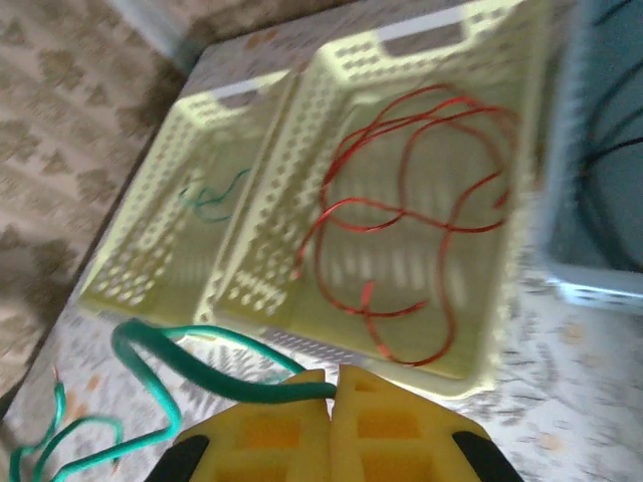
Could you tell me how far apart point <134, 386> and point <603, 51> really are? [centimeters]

55.9 centimeters.

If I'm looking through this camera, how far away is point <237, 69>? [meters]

0.642 meters.

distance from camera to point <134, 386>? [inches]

17.5 inches.

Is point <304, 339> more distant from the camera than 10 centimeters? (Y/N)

Y.

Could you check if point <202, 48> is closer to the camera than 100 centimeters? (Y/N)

Y.

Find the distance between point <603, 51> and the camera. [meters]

0.308 meters.

